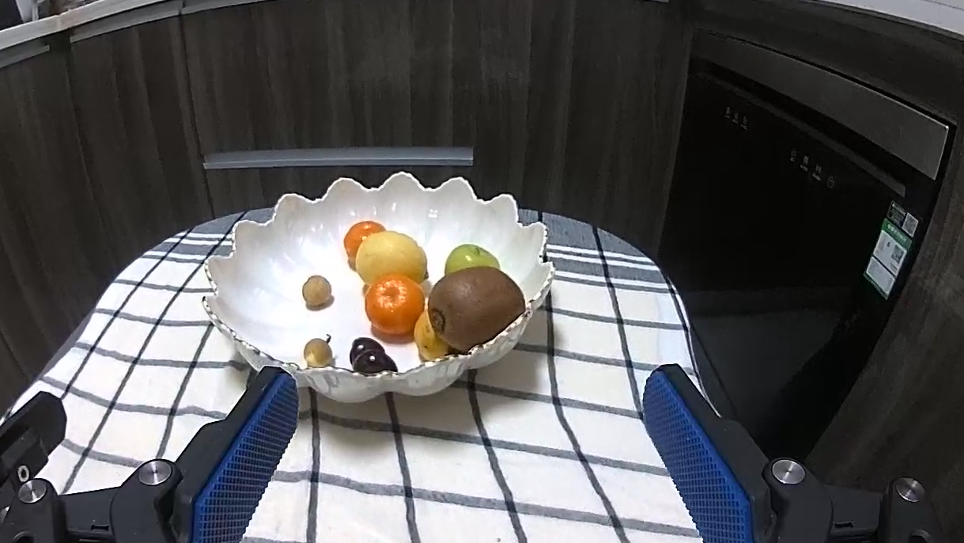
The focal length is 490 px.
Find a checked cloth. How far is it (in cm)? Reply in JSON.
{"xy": [463, 499], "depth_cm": 26.4}
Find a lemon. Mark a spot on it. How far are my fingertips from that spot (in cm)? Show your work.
Where the fingertips would meet: at (473, 370), depth: about 12.9 cm
Lemon: at (390, 255), depth: about 40.5 cm
Forward = object depth - fingertip depth = 40.5 - 12.9 = 27.6 cm
Right of the fingertips: about -6.8 cm
Down from the fingertips: about -2.0 cm
Distance = sqrt(forward^2 + right^2 + down^2) = sqrt(27.6^2 + (-6.8)^2 + (-2.0)^2) = 28.5 cm
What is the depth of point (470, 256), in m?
0.407
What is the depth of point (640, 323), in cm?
40.9
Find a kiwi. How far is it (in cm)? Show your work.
Position in the image: (477, 306)
Opposite edges: (436, 334), (507, 275)
Size in the image = sqrt((507 - 436)^2 + (334 - 275)^2) = 92 px
Actual size: about 6.0 cm
Depth = focal length * actual size / size in the image = 490 * 6.0 / 92 = 32.0 cm
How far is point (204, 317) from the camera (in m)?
0.405
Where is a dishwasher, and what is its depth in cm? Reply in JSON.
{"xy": [795, 197], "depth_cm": 50.7}
